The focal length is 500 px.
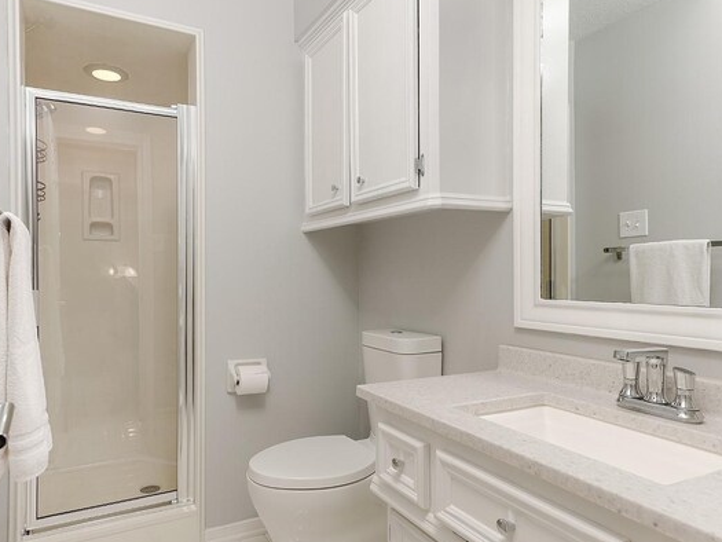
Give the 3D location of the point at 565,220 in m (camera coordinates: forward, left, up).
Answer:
(1.42, -0.58, 0.14)

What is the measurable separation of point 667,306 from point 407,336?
3.15 ft

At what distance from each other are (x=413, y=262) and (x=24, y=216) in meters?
1.47

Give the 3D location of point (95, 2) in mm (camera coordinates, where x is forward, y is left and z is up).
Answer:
(1978, 1020, 1035)

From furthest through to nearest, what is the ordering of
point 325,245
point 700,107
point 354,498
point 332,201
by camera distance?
point 325,245
point 332,201
point 354,498
point 700,107

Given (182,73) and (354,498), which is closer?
(354,498)

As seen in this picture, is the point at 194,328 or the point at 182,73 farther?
the point at 182,73

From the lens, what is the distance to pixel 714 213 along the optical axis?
1.09 meters

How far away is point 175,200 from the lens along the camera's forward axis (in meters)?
2.19

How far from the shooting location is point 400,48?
62.0 inches

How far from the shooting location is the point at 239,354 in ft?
7.27

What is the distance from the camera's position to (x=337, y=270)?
2.46 meters

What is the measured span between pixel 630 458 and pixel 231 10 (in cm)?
224

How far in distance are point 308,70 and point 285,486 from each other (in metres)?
1.68

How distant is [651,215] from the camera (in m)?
1.22

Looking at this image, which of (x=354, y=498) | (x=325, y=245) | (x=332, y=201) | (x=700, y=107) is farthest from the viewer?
(x=325, y=245)

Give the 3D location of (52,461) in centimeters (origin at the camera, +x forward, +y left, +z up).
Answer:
(208, 125, -77)

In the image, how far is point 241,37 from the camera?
224cm

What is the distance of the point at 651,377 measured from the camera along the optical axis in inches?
43.2

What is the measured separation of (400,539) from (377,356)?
808mm

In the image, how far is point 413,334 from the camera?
6.44 feet

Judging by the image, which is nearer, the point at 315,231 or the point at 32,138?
the point at 32,138

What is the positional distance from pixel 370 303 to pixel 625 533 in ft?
5.68
